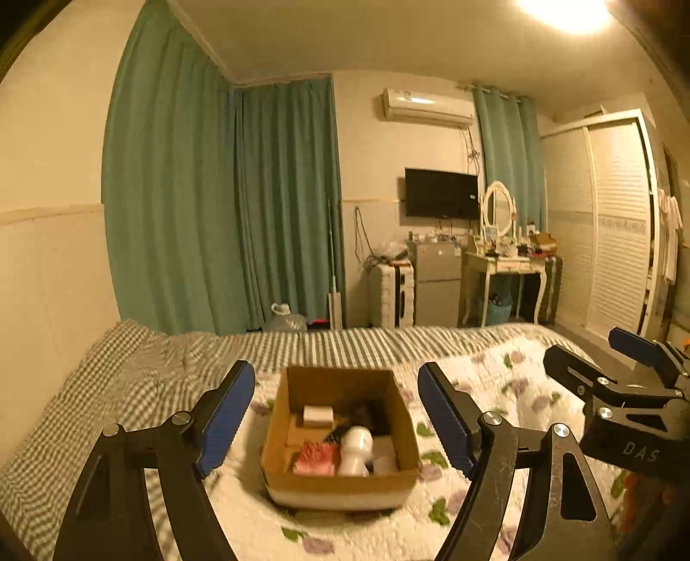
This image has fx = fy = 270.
Operator: By how much does the camera's distance to the point at (369,188) exceed its distance to the point at (177,250)?
1) 94 cm
2) 203 cm
3) 933 cm
4) 435 cm
Robot: 1
Operator: How far is the point at (478,131) from where the picture was taken?
1) 116 cm
2) 199 cm
Robot: 2
Operator: Find the depth of the point at (225,143).
1) 185 cm
2) 395 cm
3) 845 cm
Robot: 1
Operator: Depth of the point at (436,413) from the viewer?
1) 9 cm
2) 6 cm
Robot: 1
Operator: What distance is the point at (297,366) from the camera at?
1) 14 cm
2) 25 cm
3) 44 cm
Robot: 3
